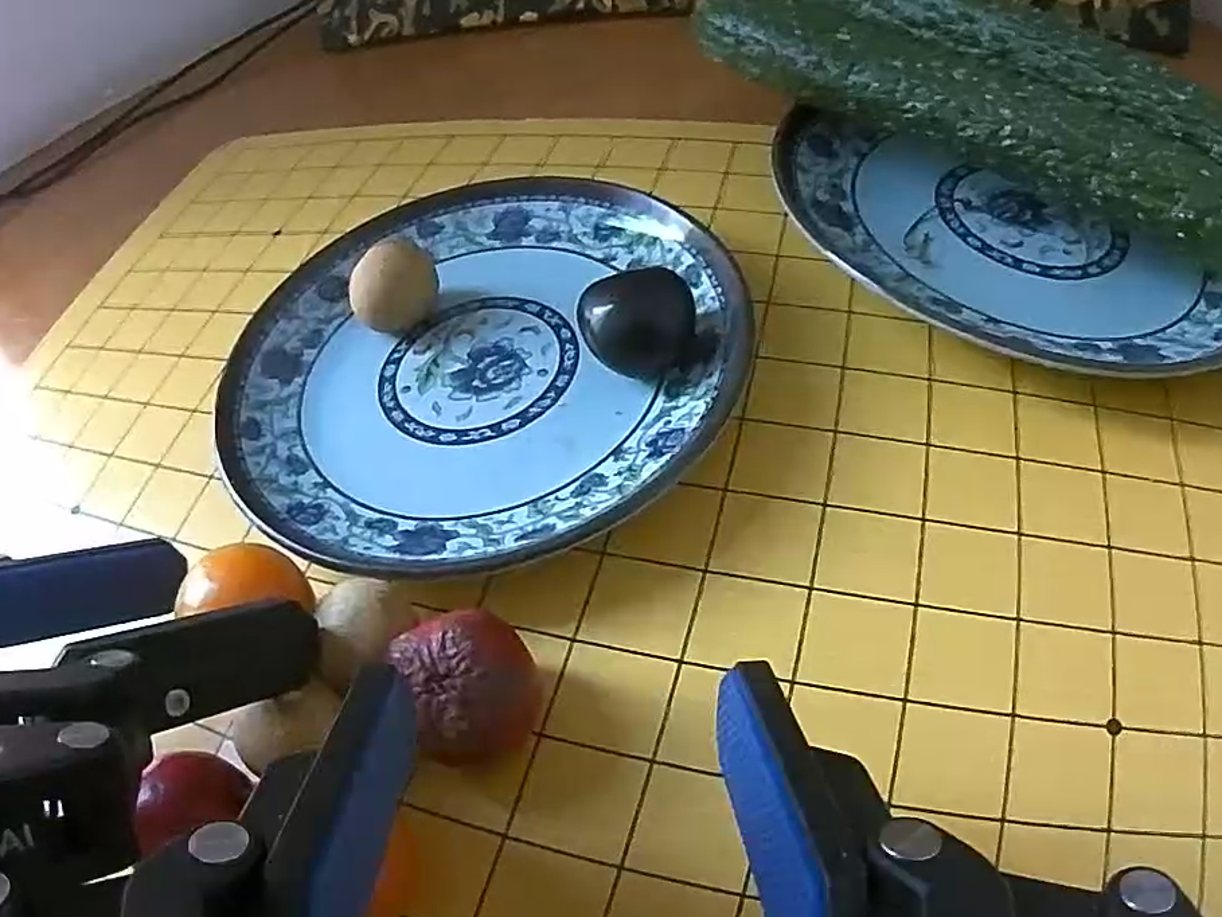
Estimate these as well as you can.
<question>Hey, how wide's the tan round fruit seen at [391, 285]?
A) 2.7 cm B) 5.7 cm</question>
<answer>A</answer>
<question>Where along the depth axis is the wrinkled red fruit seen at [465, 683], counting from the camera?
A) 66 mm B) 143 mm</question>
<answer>B</answer>
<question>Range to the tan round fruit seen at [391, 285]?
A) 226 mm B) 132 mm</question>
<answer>A</answer>
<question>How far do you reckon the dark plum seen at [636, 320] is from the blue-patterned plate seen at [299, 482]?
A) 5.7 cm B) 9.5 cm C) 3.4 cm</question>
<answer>B</answer>
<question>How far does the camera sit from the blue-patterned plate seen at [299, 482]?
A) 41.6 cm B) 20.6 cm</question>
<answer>B</answer>
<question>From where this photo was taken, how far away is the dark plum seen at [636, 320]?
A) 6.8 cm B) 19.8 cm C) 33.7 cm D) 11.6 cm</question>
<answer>B</answer>
